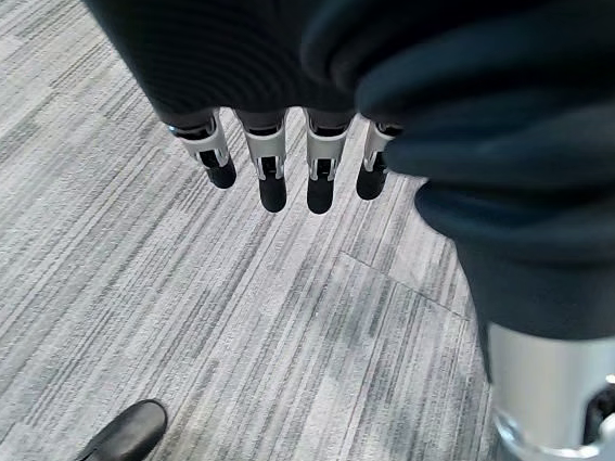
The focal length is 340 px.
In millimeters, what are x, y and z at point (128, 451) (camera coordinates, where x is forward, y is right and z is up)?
(390, -214, -265)

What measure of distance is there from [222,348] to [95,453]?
0.184m

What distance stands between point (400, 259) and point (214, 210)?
0.351 m

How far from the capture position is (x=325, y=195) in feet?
0.623

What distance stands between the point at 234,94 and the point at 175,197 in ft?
1.664

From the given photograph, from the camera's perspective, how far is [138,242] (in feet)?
1.652

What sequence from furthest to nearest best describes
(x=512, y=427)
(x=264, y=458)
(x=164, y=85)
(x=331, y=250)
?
(x=331, y=250)
(x=264, y=458)
(x=512, y=427)
(x=164, y=85)

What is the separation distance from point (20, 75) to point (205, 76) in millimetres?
657

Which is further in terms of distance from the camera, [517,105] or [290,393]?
[290,393]

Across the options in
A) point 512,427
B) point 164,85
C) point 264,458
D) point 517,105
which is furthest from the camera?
point 264,458

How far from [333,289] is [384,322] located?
10.8cm

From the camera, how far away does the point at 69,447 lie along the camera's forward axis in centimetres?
39.6

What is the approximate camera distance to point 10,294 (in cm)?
43.3

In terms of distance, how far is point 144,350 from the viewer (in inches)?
17.93

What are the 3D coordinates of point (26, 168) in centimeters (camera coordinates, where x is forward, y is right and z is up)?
(49.3, -40.0, 8.7)

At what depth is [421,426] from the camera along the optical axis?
0.532 m

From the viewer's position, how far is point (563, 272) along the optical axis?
62 millimetres

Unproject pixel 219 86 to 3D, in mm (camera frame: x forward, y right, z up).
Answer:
(76, -19, 31)

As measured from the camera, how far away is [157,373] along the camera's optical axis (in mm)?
450

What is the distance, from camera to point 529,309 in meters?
0.069

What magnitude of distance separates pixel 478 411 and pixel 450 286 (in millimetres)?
223

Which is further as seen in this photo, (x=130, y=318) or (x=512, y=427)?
(x=130, y=318)
